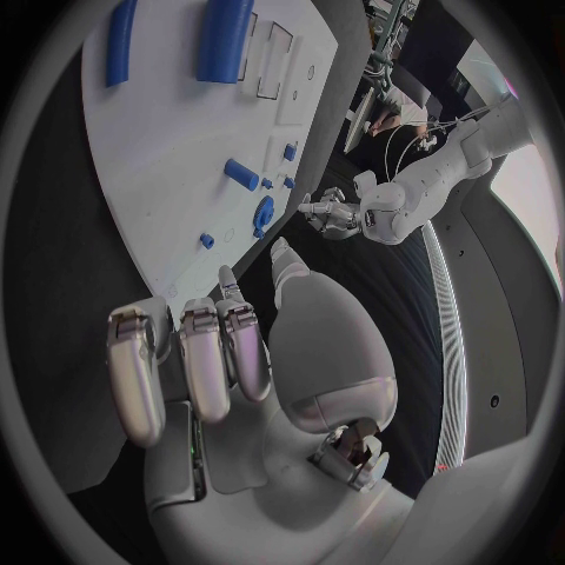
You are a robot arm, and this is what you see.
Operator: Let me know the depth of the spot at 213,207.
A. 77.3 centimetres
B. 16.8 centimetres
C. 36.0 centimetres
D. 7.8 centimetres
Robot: B
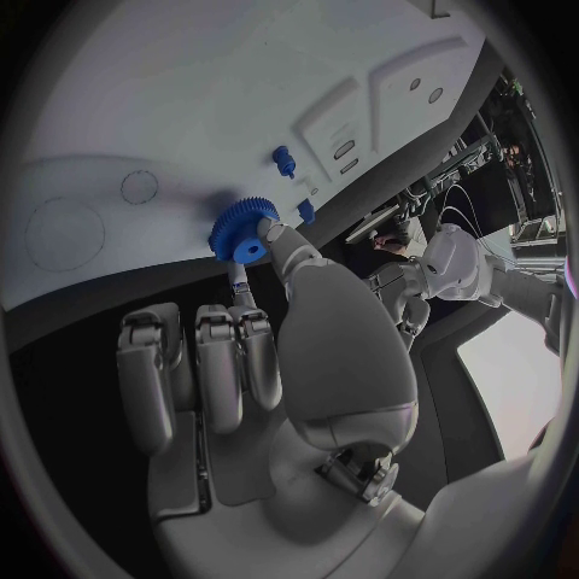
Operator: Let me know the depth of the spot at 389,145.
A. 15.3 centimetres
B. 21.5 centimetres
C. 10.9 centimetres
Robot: A
